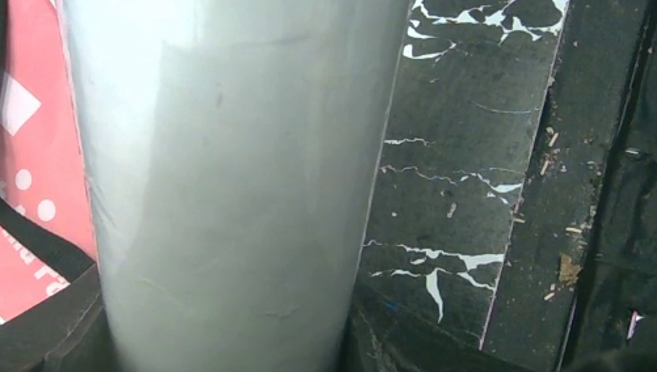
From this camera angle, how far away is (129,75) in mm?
68

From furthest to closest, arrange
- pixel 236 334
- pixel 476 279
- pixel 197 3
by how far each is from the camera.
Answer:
pixel 476 279
pixel 236 334
pixel 197 3

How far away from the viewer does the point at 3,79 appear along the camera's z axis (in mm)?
306

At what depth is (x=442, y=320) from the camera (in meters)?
0.273

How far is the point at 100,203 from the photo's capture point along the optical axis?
0.080 metres

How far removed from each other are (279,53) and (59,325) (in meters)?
0.055

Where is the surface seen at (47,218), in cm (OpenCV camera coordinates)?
(-15.2, 1.8, 29.0)

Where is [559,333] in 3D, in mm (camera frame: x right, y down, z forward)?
(101, 66, 271)

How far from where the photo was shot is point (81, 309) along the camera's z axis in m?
0.092

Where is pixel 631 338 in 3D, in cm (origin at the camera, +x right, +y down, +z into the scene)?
(12.9, 6.6, 26.7)

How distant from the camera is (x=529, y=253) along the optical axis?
0.277 meters

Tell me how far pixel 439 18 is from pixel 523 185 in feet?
0.300

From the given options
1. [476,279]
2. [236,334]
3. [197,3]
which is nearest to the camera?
[197,3]

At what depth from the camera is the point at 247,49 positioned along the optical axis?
0.066 metres

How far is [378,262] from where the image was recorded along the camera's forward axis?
281 millimetres

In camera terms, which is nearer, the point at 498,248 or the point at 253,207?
the point at 253,207

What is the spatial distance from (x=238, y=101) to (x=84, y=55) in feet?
0.071

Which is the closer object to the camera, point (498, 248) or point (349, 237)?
point (349, 237)

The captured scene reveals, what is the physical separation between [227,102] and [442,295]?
224 millimetres

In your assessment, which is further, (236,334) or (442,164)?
(442,164)

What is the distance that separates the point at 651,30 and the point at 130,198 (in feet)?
0.933

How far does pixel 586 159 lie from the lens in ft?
0.926
